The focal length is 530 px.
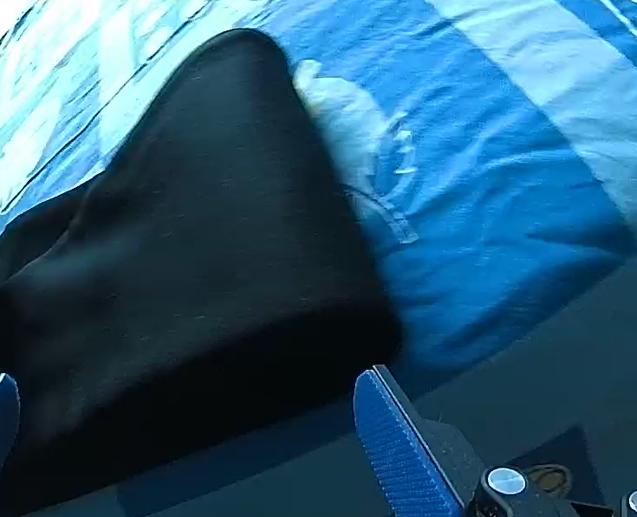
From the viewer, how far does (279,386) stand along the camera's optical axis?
0.593ft

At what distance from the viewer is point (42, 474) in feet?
0.708

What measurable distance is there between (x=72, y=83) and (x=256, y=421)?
40.1 centimetres

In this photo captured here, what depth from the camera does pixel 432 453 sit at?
0.089 metres

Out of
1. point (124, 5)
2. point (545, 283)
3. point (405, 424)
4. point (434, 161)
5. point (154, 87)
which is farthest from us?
point (124, 5)

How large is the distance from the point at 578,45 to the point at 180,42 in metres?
0.275

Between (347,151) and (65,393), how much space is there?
164 mm

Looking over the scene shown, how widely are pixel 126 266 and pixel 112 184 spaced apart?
5.3 centimetres

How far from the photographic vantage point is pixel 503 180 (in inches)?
7.23

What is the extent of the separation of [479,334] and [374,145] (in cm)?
9.3

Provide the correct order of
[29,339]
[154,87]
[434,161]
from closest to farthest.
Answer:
1. [434,161]
2. [29,339]
3. [154,87]

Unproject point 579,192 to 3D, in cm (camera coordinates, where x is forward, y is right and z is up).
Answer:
(16.7, 9.2, 2.1)

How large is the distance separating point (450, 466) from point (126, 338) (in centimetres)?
14.6

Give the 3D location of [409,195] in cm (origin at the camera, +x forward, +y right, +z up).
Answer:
(20.5, 3.6, 2.4)

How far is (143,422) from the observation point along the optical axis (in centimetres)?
18.9

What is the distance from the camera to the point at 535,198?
17.5cm

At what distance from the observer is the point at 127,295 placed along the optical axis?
20.6 centimetres

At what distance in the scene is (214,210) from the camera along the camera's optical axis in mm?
188

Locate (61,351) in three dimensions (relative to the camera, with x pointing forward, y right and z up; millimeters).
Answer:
(224, -118, -45)

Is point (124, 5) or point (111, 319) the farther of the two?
point (124, 5)

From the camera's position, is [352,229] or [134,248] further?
[134,248]

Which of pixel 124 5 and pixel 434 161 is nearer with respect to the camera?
pixel 434 161

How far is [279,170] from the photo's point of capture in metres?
0.183
